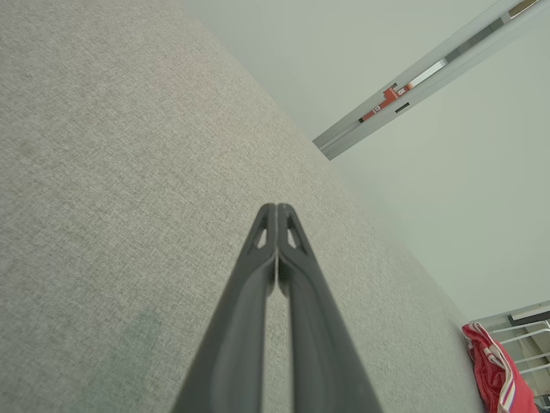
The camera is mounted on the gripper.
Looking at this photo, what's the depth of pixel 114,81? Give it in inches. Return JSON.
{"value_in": 7.9}

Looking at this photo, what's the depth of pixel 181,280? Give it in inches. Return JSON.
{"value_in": 6.8}

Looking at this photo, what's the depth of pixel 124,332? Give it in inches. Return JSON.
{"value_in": 5.5}

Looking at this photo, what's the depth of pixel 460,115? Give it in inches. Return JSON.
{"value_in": 26.3}

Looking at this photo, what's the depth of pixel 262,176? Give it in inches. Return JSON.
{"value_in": 10.9}

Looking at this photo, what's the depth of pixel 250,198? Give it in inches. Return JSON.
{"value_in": 9.8}

